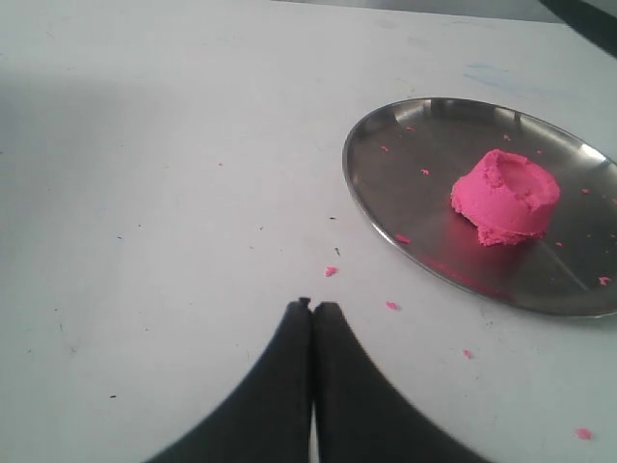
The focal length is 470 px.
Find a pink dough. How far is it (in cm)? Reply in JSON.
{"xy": [508, 195], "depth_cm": 33.5}
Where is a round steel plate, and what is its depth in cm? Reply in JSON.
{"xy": [408, 151], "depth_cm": 42.7}
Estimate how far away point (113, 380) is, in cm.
23.2
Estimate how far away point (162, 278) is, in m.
0.284
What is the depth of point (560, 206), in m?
0.397
